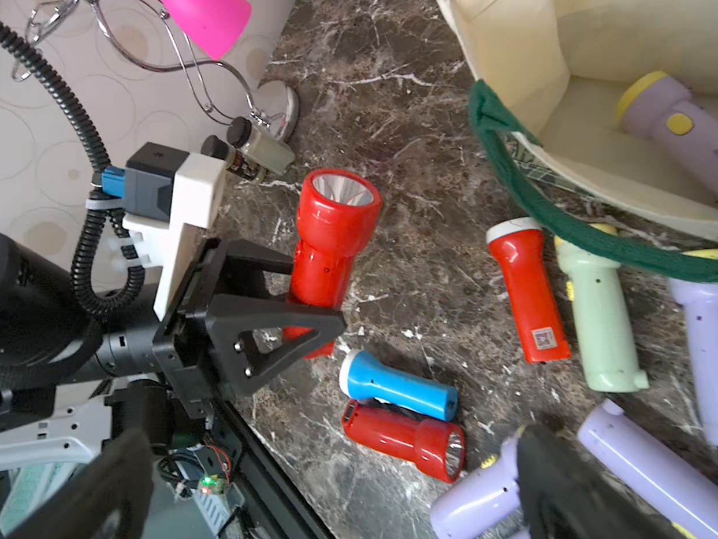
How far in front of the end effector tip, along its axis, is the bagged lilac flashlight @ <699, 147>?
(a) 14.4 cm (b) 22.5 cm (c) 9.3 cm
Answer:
(b)
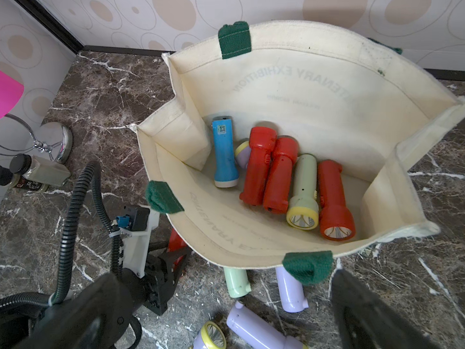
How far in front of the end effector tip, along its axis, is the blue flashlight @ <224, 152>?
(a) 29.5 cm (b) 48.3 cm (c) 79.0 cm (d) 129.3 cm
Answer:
(a)
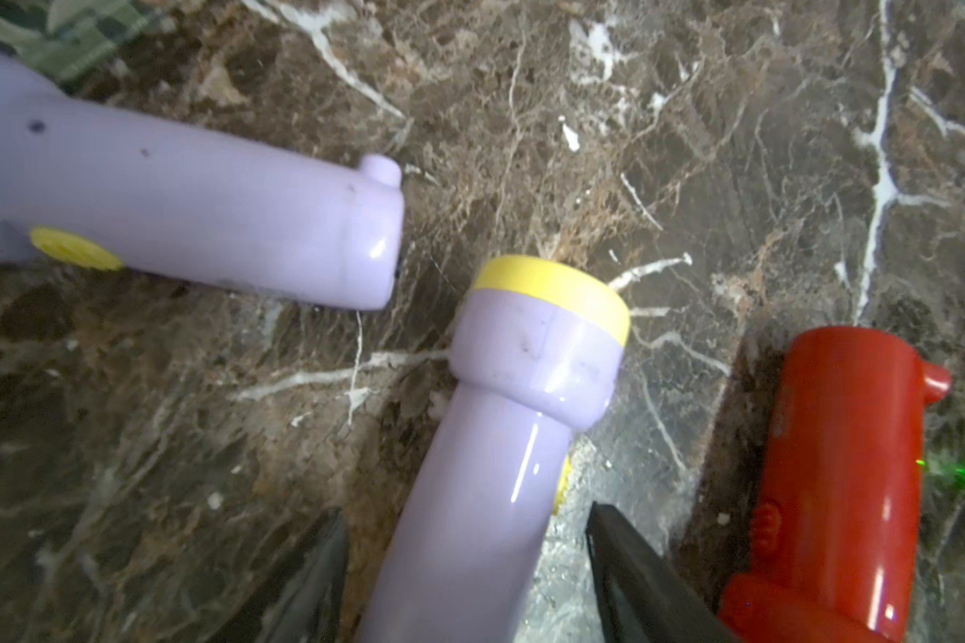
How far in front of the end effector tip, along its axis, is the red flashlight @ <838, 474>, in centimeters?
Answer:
1.7 cm
